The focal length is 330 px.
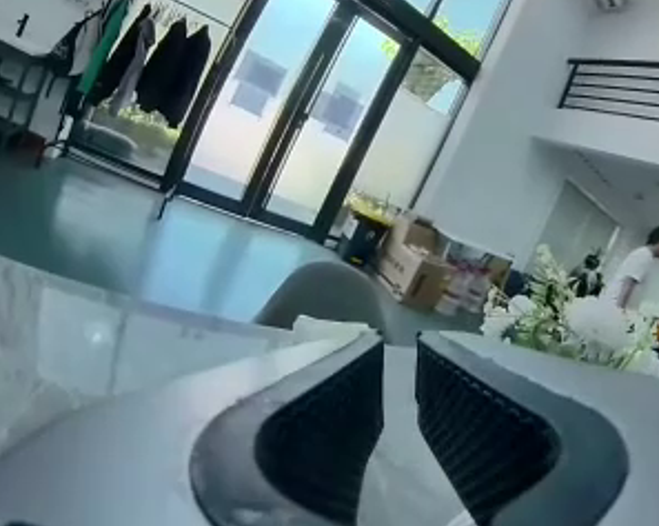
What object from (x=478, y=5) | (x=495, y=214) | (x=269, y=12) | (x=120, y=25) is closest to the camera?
(x=120, y=25)

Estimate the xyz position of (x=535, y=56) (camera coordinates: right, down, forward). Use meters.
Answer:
(2.646, -2.608, 3.243)

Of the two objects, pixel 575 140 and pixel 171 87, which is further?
pixel 575 140

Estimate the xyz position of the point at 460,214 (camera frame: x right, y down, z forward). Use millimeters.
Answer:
(1638, -575, 3989)

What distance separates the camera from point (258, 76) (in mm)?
2831

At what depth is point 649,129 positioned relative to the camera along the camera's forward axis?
7.942 ft

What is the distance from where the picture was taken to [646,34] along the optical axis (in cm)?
240.1

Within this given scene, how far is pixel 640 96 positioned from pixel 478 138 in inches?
85.35

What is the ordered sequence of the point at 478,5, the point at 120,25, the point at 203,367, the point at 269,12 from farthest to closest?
the point at 478,5 → the point at 269,12 → the point at 120,25 → the point at 203,367

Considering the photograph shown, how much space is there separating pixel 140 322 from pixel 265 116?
114.26 inches

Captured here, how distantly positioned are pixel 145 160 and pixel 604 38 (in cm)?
591.1

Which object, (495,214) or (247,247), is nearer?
(247,247)

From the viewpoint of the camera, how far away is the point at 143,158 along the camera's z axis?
2.914 meters

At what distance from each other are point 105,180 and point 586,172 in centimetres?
655.4

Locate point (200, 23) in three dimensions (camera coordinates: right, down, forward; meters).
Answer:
(-1.203, -1.945, 2.378)

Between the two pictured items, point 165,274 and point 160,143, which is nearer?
point 165,274

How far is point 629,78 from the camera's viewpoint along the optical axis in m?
2.686

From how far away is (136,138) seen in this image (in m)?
2.821

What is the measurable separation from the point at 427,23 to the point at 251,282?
3.152 m

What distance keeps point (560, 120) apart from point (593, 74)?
2.900 ft

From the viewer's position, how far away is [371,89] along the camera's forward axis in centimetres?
318.6

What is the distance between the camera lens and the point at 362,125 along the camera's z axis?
10.942 feet

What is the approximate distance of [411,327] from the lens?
9.417 ft
